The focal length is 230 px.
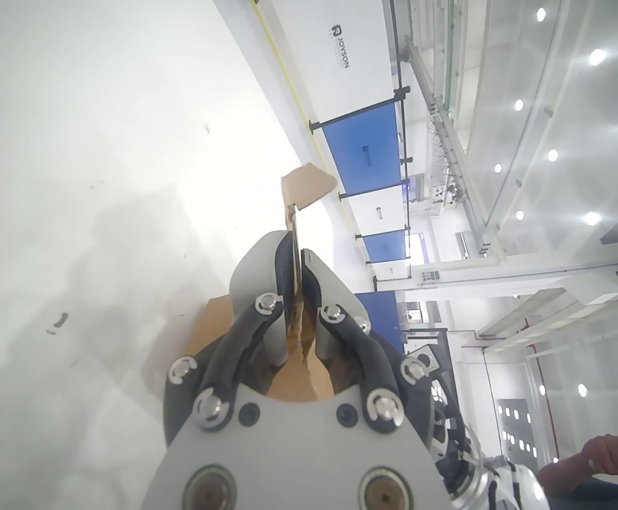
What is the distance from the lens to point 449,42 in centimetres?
418.3

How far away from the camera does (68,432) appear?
4.11 inches

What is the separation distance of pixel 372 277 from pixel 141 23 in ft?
21.69

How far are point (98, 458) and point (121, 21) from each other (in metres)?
0.30

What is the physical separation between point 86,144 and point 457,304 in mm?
8043

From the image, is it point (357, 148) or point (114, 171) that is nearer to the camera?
point (114, 171)

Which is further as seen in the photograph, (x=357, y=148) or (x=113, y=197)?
(x=357, y=148)

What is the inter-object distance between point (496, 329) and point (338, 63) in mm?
7742

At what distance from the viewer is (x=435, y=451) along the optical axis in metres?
0.21

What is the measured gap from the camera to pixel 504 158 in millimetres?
4810

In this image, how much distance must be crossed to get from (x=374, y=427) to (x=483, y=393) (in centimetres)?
801.8

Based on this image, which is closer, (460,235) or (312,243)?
(312,243)

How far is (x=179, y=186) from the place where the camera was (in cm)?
19.7

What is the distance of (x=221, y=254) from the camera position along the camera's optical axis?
0.768 ft

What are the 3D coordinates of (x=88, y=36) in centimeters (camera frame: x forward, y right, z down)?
(13.5, -14.2, -14.7)

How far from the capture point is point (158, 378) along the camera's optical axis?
154 mm

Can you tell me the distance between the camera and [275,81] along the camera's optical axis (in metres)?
2.25

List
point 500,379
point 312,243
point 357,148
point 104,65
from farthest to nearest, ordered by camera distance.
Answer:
1. point 500,379
2. point 357,148
3. point 312,243
4. point 104,65

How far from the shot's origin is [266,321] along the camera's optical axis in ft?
0.28

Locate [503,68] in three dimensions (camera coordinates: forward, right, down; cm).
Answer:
(400.8, 392.2, -360.0)

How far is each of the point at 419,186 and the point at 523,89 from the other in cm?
284.8

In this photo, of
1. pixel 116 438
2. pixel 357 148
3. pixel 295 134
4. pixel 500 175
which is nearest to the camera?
pixel 116 438

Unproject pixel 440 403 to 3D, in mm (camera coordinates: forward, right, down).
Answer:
(288, 182, 192)
